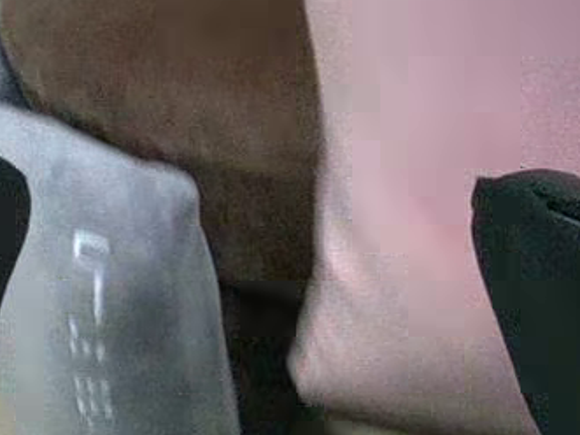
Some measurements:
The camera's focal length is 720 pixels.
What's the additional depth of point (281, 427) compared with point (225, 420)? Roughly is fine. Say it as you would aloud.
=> twenty-three centimetres
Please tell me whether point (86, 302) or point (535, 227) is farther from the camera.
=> point (86, 302)
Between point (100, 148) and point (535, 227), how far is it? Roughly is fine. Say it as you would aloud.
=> thirty-eight centimetres
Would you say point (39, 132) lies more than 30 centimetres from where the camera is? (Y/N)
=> Y
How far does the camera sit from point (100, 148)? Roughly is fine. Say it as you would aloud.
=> forty-four centimetres
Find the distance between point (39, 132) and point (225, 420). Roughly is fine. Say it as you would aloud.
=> twenty-two centimetres
